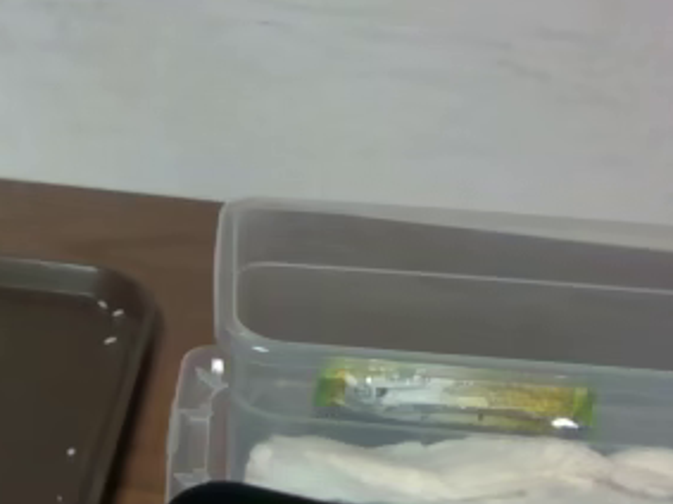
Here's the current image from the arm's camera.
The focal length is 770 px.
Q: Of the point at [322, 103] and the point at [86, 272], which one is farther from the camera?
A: The point at [322, 103] sits farther back.
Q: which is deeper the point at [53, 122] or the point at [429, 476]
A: My answer is the point at [53, 122].
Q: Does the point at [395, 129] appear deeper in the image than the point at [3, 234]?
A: yep
